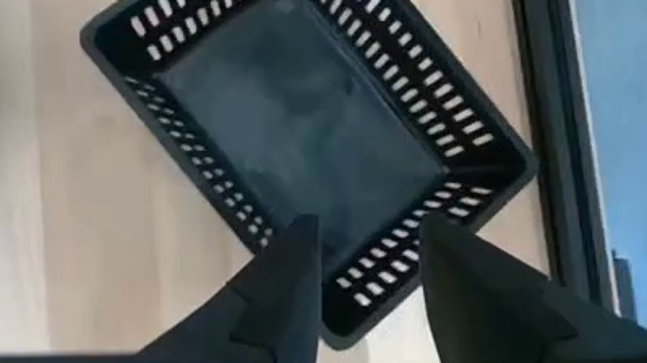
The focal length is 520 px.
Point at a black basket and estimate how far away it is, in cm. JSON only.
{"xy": [281, 67], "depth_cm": 25.5}
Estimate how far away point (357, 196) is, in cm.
25.2
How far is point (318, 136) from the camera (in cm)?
25.3
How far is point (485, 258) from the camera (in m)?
0.084
